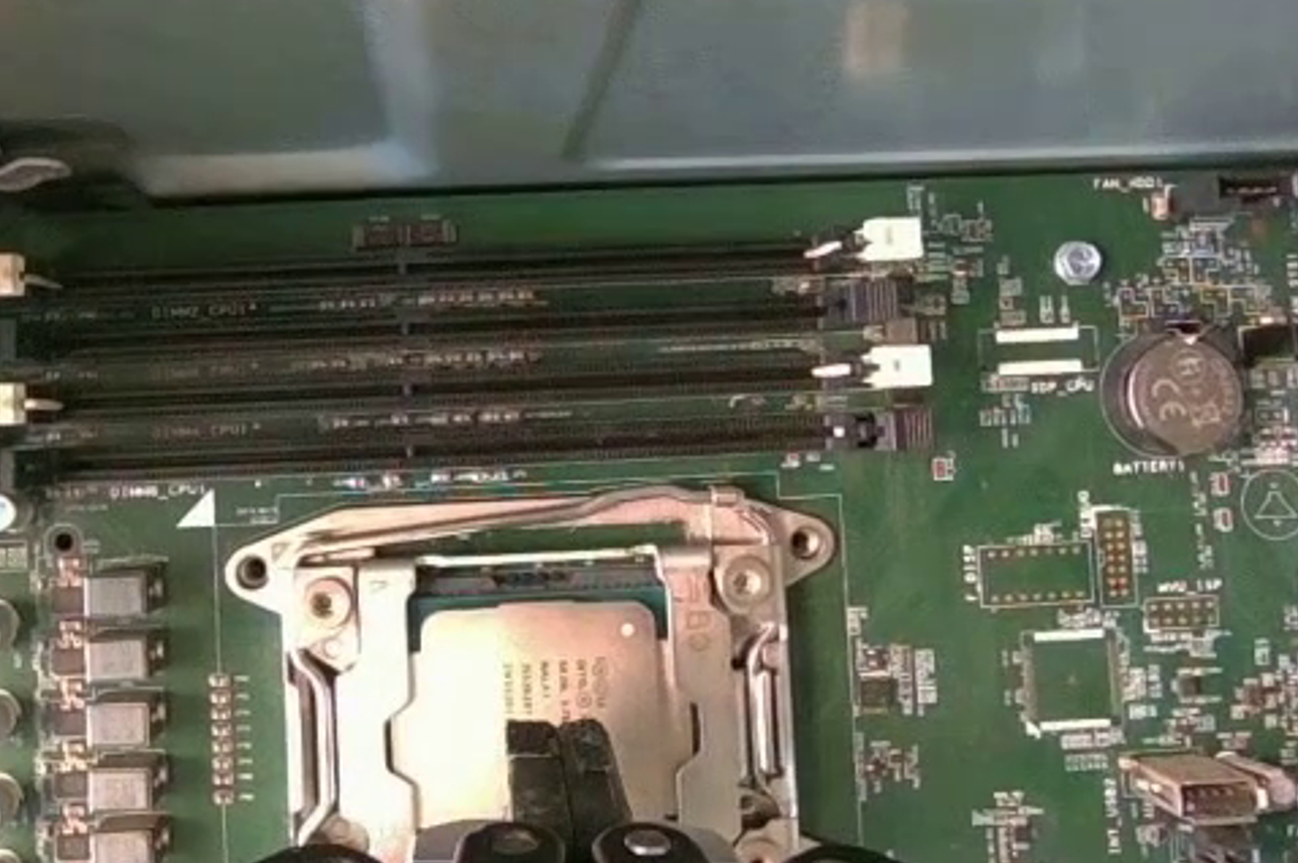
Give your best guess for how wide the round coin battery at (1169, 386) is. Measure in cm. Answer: Probably around 2.4 cm.
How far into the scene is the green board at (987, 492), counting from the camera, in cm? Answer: The depth is 18.6 cm.
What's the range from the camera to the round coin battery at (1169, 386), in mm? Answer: Close to 182 mm.
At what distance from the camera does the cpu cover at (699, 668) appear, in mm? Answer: Somewhere near 175 mm.
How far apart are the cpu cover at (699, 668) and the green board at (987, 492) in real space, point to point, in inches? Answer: ~2.4 in
